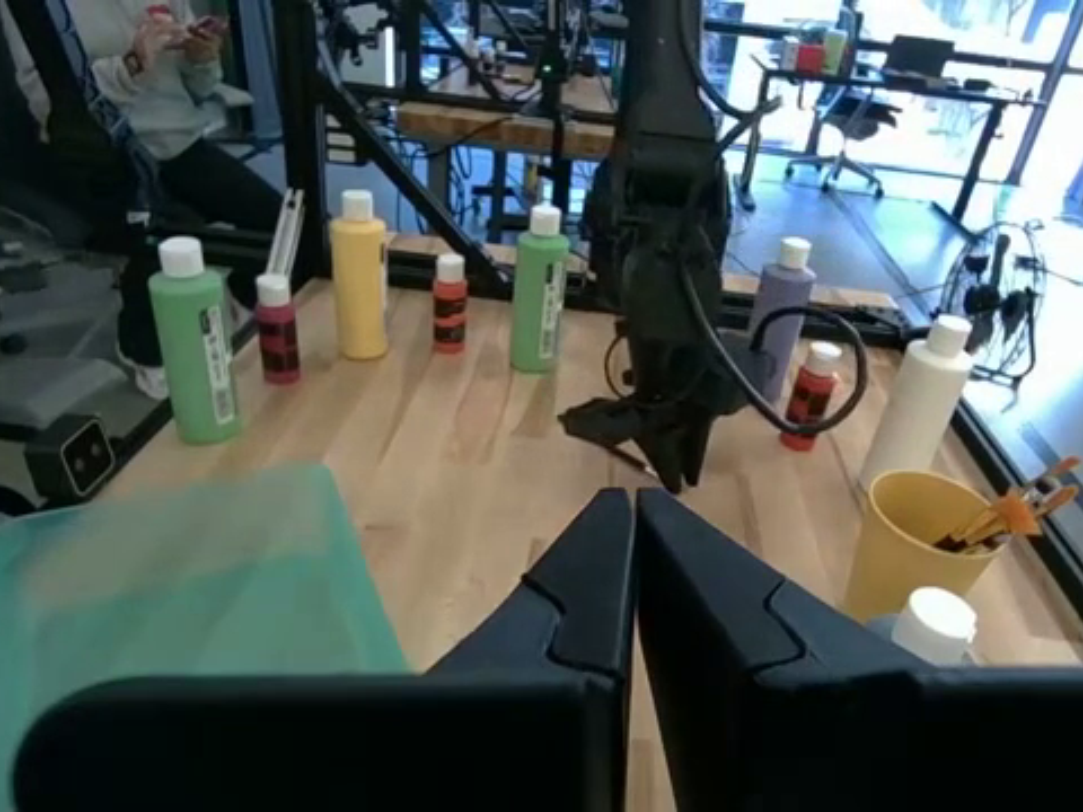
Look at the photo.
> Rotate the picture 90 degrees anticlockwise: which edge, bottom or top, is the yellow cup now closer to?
Top.
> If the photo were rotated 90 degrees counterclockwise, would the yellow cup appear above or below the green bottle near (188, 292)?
Above.
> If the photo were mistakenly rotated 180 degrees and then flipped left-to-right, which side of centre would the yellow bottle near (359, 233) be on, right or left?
Left.
